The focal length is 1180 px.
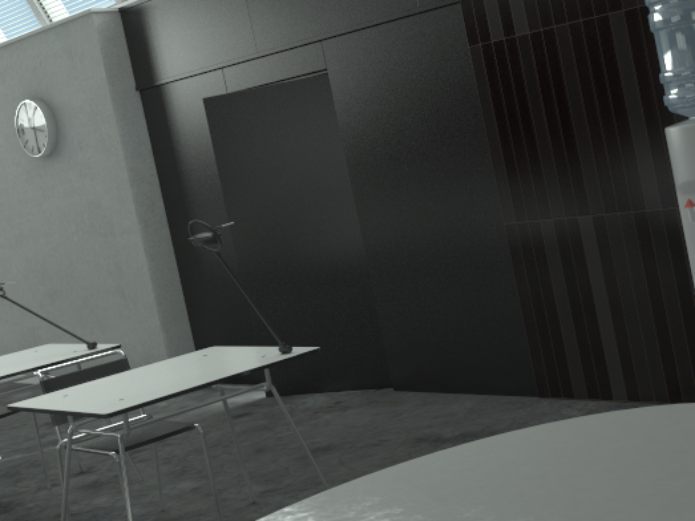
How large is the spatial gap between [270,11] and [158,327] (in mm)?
2350

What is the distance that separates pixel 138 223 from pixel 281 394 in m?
1.58

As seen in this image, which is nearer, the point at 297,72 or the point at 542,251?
the point at 542,251

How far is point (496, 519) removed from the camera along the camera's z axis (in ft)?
5.98

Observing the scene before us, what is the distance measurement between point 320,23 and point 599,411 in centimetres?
259

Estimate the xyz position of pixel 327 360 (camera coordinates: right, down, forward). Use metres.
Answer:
(-0.11, 0.58, 6.90)

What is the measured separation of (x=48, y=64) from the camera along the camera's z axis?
325 inches

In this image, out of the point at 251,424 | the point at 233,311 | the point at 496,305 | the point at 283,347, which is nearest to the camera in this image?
the point at 283,347

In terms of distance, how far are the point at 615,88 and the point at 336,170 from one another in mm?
2011

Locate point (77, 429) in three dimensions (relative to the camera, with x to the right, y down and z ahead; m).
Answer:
(-0.94, 0.59, 4.30)

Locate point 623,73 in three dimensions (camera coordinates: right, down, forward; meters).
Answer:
(1.20, -0.81, 5.02)

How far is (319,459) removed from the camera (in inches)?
214

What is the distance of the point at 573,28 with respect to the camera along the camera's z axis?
204 inches

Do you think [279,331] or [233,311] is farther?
[233,311]

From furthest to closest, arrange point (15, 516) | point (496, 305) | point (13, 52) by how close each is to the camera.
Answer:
point (13, 52) → point (496, 305) → point (15, 516)

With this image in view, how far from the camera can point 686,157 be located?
4331mm

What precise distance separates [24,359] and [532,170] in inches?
98.7

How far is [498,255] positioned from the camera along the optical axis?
5.82 meters

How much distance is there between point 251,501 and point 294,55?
2.74 meters

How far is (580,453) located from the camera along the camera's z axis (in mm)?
2078

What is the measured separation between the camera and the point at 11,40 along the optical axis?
8.53 m

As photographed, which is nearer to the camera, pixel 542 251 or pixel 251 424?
pixel 542 251

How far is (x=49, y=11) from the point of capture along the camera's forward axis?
8482 millimetres
